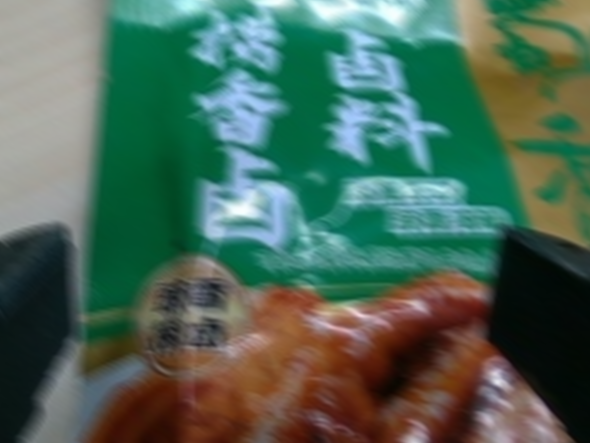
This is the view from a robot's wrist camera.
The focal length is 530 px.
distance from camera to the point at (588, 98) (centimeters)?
roughly 16.7cm
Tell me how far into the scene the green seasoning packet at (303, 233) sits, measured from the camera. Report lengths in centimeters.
roughly 13.0cm
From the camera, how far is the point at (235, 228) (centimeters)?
roughly 12.8cm
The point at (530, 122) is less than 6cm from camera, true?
no
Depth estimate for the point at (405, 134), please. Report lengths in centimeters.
roughly 14.6cm
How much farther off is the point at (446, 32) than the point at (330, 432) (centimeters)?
roughly 5.9cm
